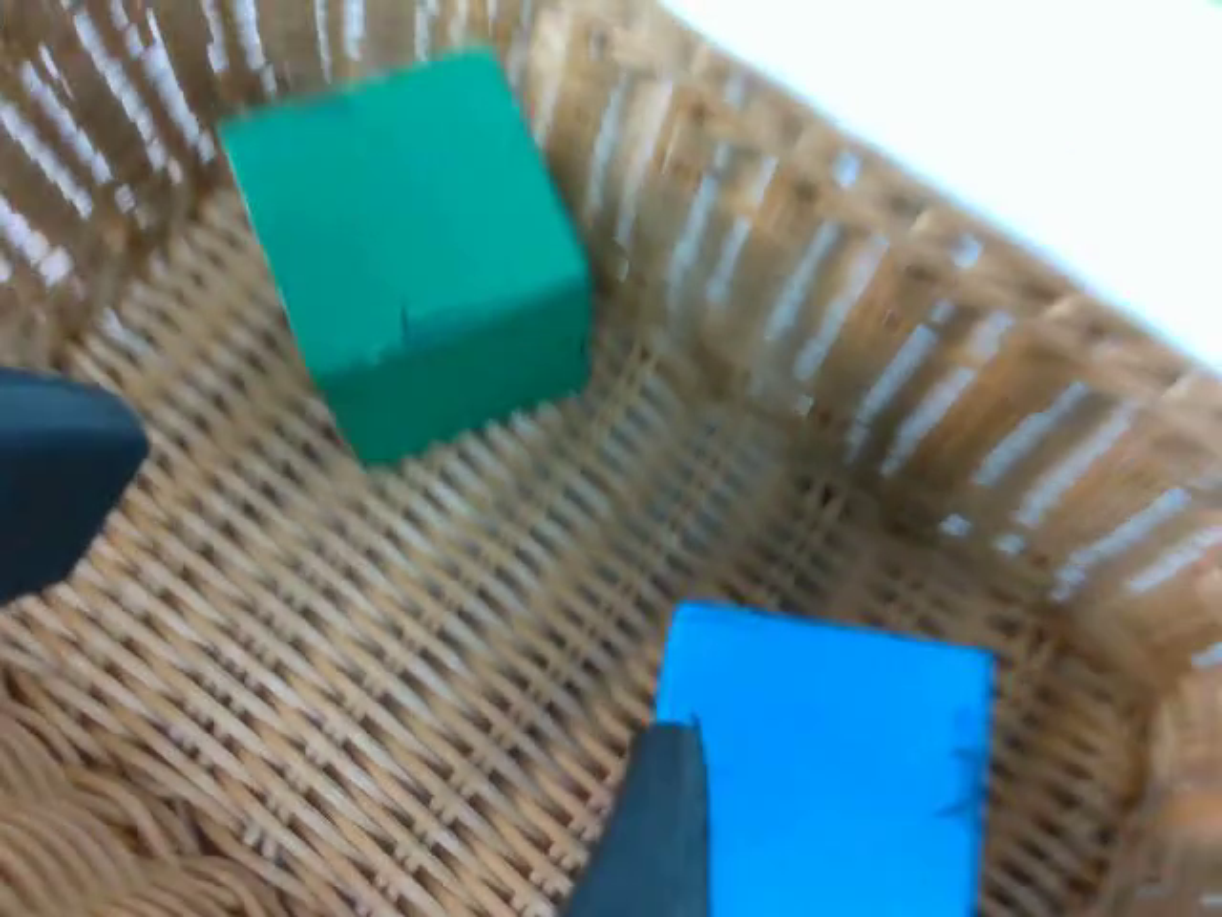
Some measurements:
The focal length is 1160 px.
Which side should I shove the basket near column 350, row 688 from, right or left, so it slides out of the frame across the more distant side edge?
left

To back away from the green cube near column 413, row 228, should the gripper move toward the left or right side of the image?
right

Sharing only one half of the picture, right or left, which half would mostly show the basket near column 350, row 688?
left

